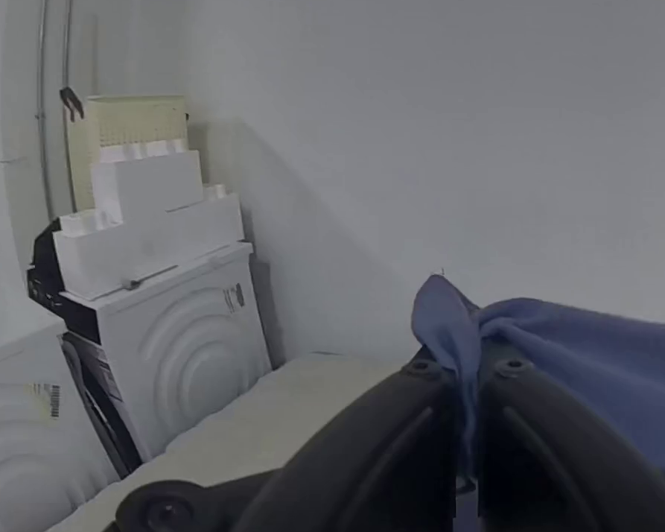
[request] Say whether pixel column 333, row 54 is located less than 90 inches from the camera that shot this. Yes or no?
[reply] Yes.
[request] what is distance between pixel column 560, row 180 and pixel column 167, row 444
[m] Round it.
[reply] 1.25 metres.
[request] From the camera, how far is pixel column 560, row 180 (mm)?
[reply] 894 millimetres.
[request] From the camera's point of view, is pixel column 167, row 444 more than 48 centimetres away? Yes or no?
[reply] Yes.
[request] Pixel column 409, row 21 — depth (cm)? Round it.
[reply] 98 centimetres.
